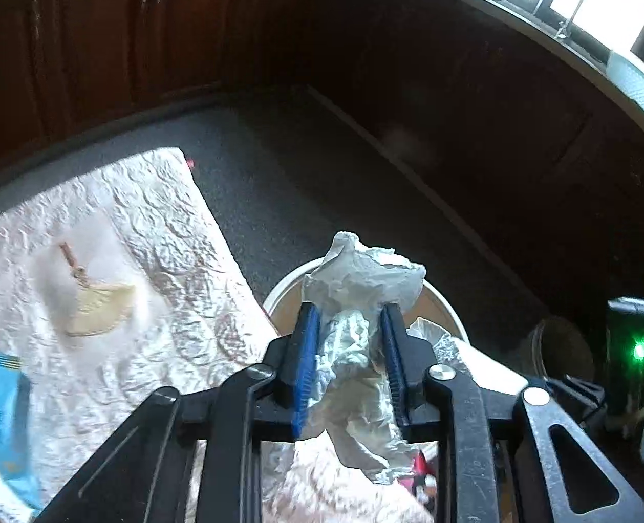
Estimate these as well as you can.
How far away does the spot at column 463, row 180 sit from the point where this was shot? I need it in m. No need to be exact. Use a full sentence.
The estimated depth of the spot at column 463, row 180 from the camera is 1.06 metres.

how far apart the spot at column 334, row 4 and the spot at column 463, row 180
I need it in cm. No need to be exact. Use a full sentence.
The Euclidean distance from the spot at column 334, row 4 to the spot at column 463, row 180 measures 96 centimetres.

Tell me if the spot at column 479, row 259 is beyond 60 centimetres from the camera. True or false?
True

